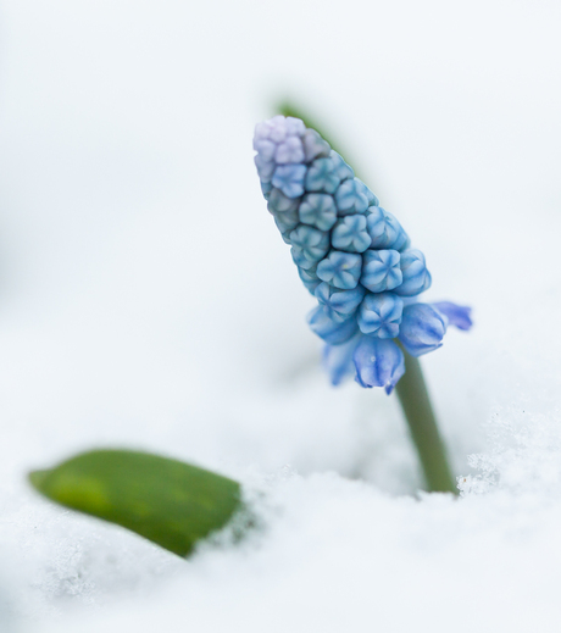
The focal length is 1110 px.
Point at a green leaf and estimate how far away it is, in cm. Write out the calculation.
Pixel: (144, 494)
Edge pixels: (32, 472), (234, 511)
Size in the image = sqrt((234 - 32)^2 + (511 - 472)^2) = 206 px
True size ≈ 2.1 cm
Distance from the camera = focal length * true size / size in the image = 1110 * 2.1 / 206 = 11.3 cm
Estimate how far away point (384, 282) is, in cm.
12.8
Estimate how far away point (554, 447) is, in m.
0.128
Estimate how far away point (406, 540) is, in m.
0.120
